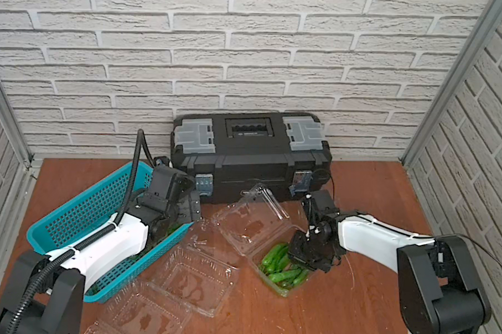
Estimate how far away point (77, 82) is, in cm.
107.7
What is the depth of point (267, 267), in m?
0.98
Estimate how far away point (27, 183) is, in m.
1.20
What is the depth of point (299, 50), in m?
1.00
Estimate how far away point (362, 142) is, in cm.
123.6
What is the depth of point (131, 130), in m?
1.20
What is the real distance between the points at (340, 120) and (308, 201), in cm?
43.3
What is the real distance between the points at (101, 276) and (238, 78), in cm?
70.0
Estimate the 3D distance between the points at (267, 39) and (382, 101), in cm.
38.9
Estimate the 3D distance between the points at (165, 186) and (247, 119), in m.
0.49
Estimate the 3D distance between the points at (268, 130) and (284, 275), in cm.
37.7
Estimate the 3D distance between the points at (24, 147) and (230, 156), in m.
0.65
